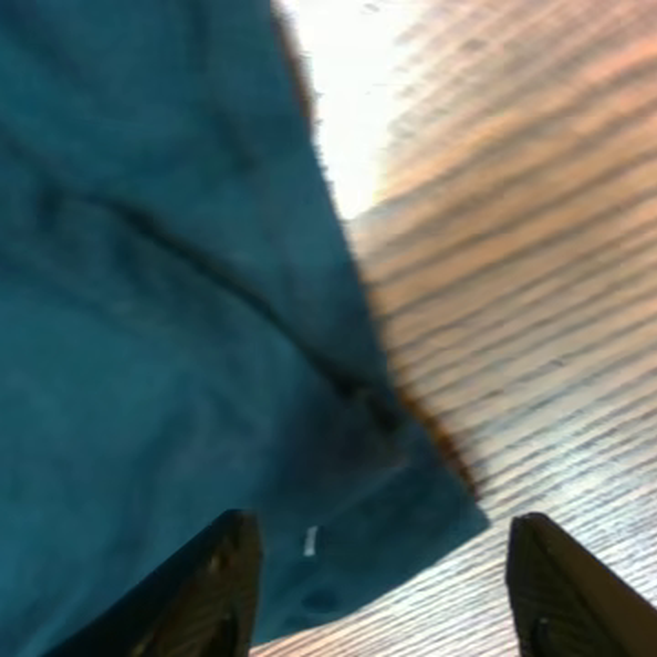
What is the depth gap between the gripper fingertips and the navy cloth at (x=97, y=367), along the approach direction only?
3 inches
Tell me the sideways distance I'd have to cover to line up with the navy cloth at (x=97, y=367).
3 inches left
